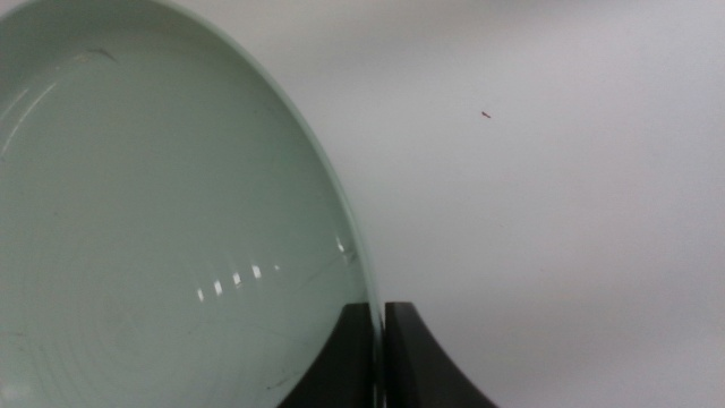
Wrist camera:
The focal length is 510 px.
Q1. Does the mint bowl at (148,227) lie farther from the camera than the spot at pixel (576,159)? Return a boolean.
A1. false

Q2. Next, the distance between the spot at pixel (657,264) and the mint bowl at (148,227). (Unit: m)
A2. about 0.192 m

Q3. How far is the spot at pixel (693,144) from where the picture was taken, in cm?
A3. about 21.0 cm

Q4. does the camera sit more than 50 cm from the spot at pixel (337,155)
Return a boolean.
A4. false

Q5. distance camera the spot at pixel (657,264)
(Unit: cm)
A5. about 20.8 cm

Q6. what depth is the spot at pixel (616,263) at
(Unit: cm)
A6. about 20.9 cm

